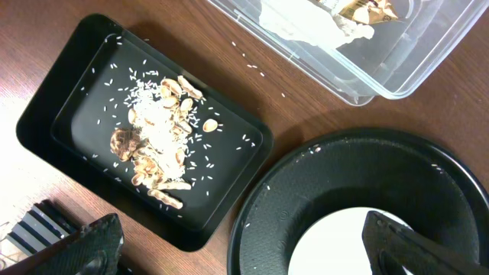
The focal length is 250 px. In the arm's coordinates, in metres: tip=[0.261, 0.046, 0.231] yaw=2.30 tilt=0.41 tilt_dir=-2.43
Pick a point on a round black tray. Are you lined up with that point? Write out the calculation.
Round black tray: at (377, 168)
Where the gripper would land: (243, 155)
Gap right in the image ≈ 0.182 m
Gap up in the image ≈ -0.015 m
Image right, in the arm's axes = (cos(yaw), sin(yaw)) = (cos(2.30), sin(2.30)) = (-0.666, 0.746)
Image up, in the arm's axes = (-sin(yaw), cos(yaw)) = (-0.746, -0.666)
Move = gap right × image right + gap up × image up = 0.182 × (-0.666, 0.746) + (-0.015) × (-0.746, -0.666) = (-0.110, 0.146) m
Target = tip + move = (0.261, 0.046) + (-0.110, 0.146) = (0.151, 0.192) m
Distance to move = √((-0.110)² + 0.146²) = 0.183 m
Lined up (within 0.02 m)? 0.183 ≥ 0.02, so no
